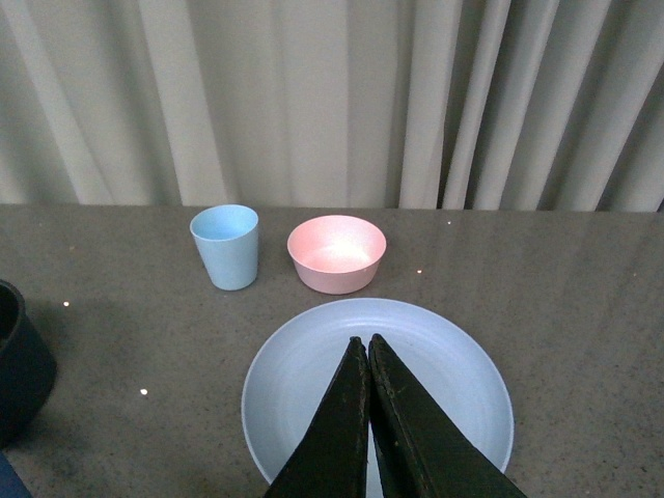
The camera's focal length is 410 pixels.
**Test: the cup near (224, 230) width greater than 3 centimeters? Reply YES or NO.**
YES

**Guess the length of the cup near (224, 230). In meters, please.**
Roughly 0.104 meters at its longest.

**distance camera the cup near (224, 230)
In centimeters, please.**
Its depth is about 51.2 centimeters.

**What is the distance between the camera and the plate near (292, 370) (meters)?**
0.388 meters.

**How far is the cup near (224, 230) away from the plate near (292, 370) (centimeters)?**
About 20.9 centimeters apart.

